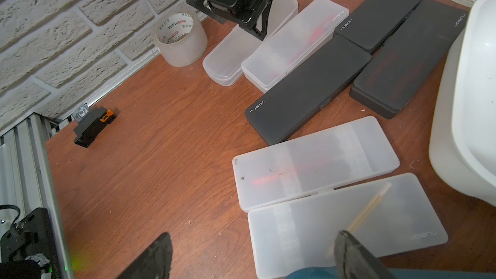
[request] the tape roll how wide
[reply] 3.6 inches.
[request] how far away is the tape roll from the camera in this shot
[reply] 14.4 inches.
